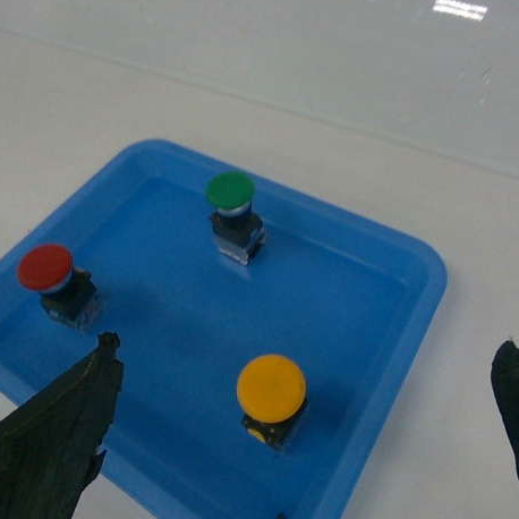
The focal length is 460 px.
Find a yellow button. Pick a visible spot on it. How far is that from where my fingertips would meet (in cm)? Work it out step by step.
Where the fingertips would meet: pixel (301, 361), depth ≈ 10.1 cm
Yellow button: pixel (272, 390), depth ≈ 24.9 cm
Ahead = object depth - fingertip depth = 24.9 - 10.1 = 14.8 cm
Right of the fingertips ≈ -0.3 cm
Down from the fingertips ≈ 4.9 cm
Distance = sqrt(ahead^2 + right^2 + down^2) = sqrt(14.8^2 + (-0.3)^2 + 4.9^2) = 15.6 cm
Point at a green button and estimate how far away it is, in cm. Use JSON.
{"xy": [232, 189], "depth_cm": 34.2}
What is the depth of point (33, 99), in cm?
58.2
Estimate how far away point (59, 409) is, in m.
0.077
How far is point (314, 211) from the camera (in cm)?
38.4
